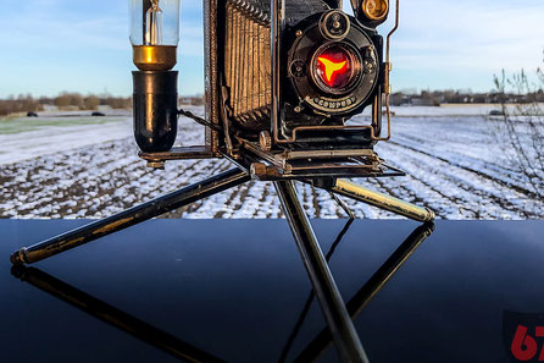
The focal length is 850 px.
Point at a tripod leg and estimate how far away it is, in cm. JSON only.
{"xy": [129, 218], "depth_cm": 65.2}
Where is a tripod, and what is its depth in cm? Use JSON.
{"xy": [295, 225], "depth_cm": 56.3}
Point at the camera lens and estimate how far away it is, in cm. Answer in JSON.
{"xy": [336, 67], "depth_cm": 55.8}
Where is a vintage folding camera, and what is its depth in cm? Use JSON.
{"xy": [297, 70], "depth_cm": 55.4}
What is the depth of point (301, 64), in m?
0.554
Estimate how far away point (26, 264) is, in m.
0.661
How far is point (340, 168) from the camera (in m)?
0.539
